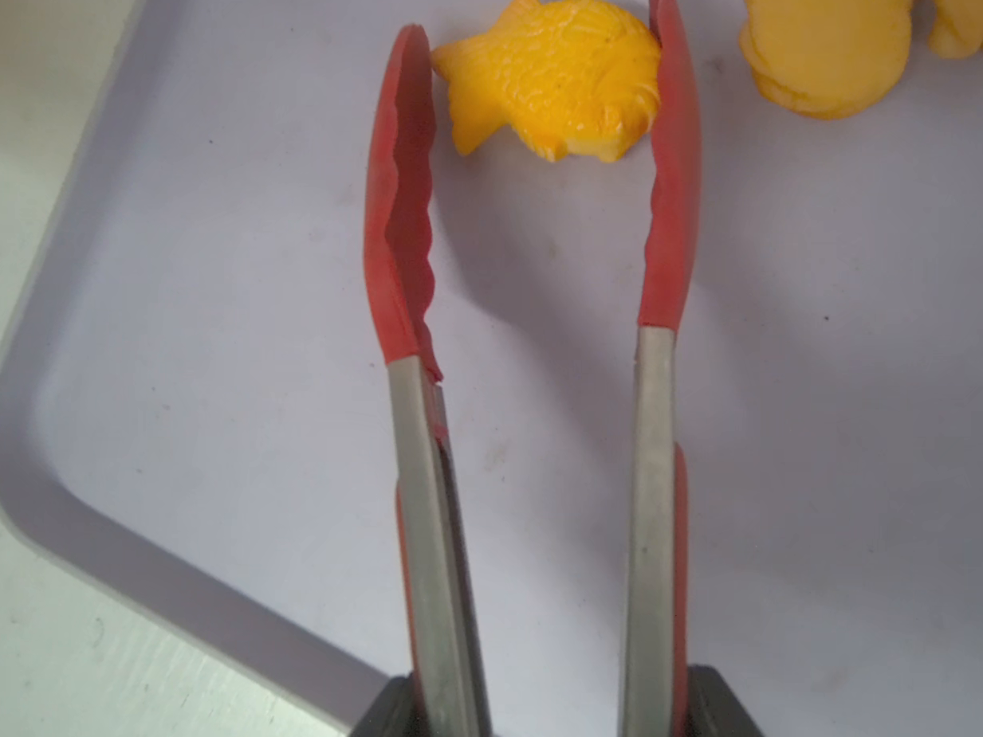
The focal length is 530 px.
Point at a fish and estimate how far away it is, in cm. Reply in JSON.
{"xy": [561, 72], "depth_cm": 12.8}
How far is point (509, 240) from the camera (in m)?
0.145
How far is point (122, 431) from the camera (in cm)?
15.8
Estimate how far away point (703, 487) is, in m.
0.137
